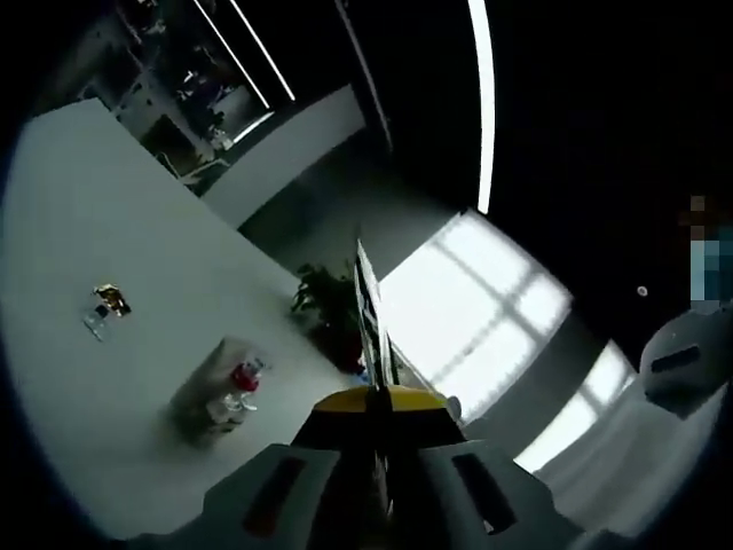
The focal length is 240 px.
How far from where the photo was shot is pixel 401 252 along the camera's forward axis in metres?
2.78

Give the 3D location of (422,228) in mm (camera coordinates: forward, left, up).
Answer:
(2839, -609, 553)

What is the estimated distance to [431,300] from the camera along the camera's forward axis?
250.3 centimetres

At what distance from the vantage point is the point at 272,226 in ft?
11.16

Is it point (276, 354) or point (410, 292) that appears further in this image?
point (410, 292)

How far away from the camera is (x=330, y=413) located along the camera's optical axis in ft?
0.27

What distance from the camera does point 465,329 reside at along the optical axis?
2.27 m

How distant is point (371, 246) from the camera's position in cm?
289.5

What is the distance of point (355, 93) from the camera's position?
8.128ft

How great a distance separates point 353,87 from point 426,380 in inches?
137.94

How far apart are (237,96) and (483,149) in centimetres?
477.3

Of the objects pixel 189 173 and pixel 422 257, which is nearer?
pixel 189 173

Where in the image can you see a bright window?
[487,321]

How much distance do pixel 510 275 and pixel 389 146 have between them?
2372 mm

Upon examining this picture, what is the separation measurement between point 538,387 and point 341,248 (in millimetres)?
2759

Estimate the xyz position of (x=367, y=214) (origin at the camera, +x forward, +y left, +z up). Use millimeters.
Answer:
(3087, 56, 775)

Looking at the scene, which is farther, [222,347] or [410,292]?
[410,292]

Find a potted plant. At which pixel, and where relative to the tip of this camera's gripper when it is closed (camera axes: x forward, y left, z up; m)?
(329, 312), offset (0.891, 0.177, -0.110)

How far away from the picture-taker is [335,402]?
0.295 ft
